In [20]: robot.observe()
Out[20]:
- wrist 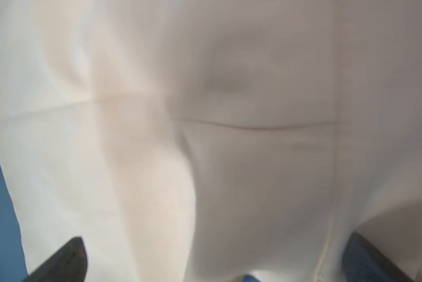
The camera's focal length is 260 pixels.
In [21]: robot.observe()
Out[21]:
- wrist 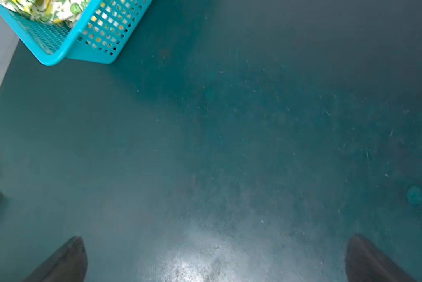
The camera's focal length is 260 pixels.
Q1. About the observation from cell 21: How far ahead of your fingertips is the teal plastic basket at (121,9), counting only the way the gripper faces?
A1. Around 342 millimetres

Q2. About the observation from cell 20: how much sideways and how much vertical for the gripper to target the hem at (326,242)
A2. Right: 42 millimetres, then up: 2 millimetres

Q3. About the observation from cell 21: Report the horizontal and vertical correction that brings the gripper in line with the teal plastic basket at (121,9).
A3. Left: 130 millimetres, then up: 28 millimetres

